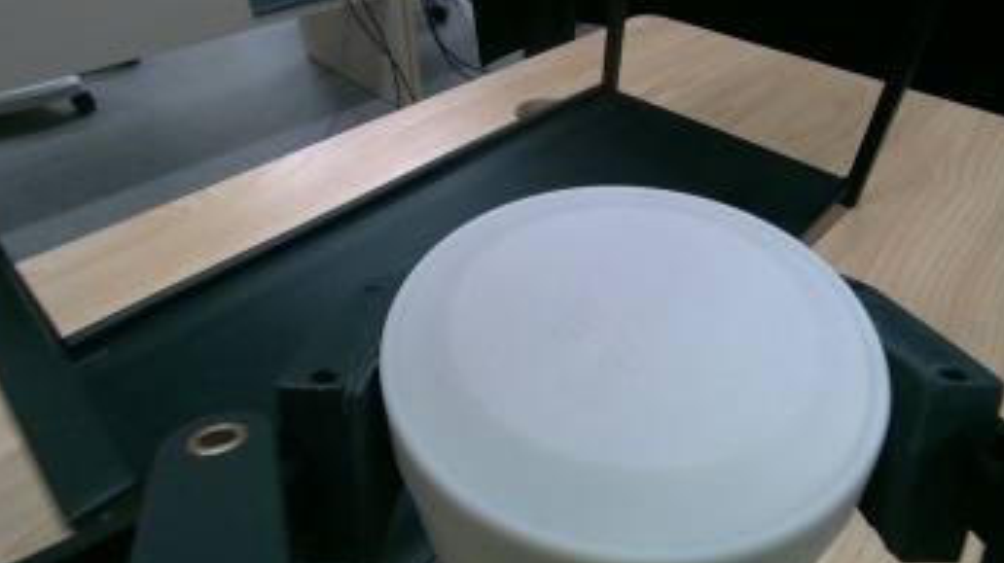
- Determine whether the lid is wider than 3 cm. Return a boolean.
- true
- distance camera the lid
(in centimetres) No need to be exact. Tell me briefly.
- Maybe 7 cm.
